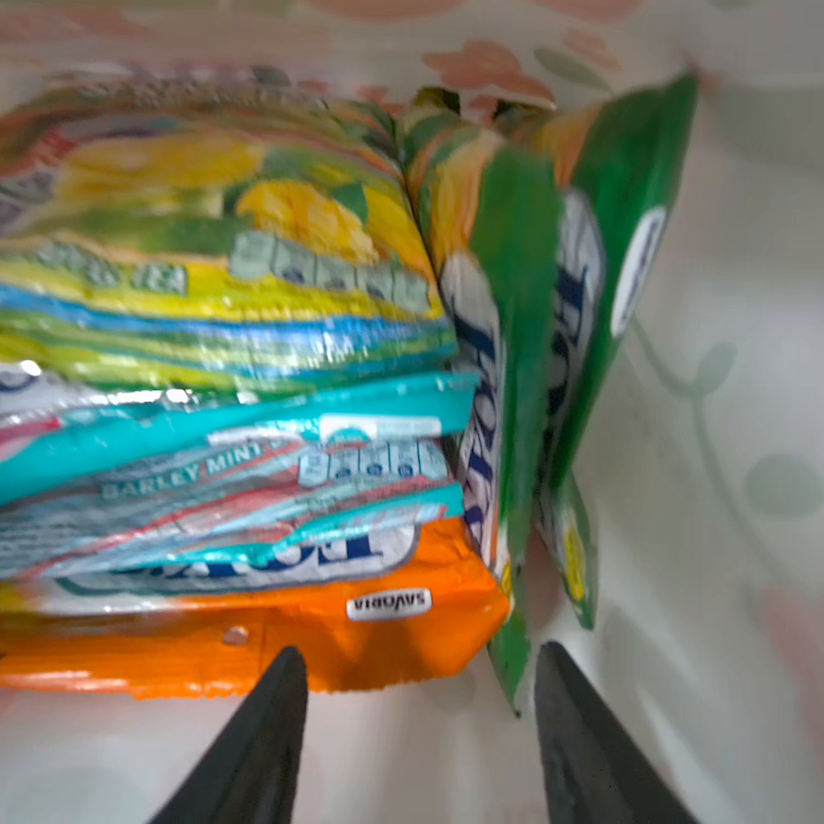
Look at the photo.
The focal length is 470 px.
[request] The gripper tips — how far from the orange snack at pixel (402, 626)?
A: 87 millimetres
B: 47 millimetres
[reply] B
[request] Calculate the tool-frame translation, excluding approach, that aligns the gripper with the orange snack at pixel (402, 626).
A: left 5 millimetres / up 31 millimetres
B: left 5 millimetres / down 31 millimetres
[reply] B
